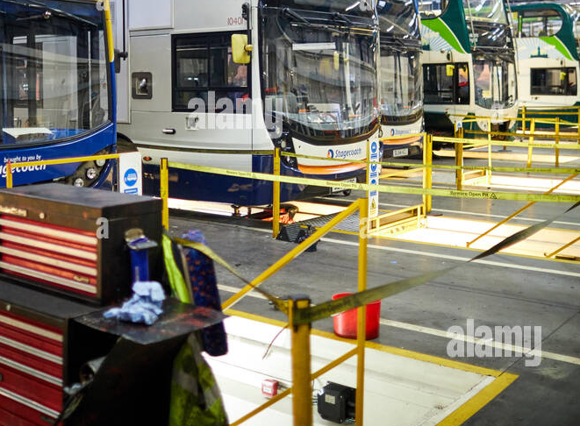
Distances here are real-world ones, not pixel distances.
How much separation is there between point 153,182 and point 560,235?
5.96 m

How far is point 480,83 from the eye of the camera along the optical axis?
826 inches

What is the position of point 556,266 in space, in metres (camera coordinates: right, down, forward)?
(3.00, 0.58, 8.43)

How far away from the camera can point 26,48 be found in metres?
6.34

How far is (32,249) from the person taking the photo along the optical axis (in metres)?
3.51

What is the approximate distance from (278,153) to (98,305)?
6.39 metres

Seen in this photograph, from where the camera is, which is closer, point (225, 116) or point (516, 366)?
point (516, 366)

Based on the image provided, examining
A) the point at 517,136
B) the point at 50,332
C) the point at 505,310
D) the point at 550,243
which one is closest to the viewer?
the point at 50,332

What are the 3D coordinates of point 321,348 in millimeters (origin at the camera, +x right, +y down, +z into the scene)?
(238, 1057, 5764)

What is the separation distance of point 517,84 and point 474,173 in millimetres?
7552

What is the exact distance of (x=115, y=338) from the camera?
321 cm

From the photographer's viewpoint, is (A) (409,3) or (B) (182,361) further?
(A) (409,3)

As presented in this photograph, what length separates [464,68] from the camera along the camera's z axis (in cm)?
2048

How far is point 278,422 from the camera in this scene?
14.9ft

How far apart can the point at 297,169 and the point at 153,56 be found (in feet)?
9.49

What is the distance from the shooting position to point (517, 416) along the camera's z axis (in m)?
4.63

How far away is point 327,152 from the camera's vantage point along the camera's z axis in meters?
10.4

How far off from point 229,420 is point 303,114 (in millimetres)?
6136

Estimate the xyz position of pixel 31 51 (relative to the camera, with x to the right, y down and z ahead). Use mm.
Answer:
(-2407, -1503, 6389)

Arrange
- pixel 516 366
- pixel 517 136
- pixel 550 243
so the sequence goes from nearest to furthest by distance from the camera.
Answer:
pixel 516 366, pixel 550 243, pixel 517 136

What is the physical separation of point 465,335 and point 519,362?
0.60m

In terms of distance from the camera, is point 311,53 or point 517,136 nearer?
point 311,53

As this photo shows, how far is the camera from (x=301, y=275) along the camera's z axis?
7695 mm
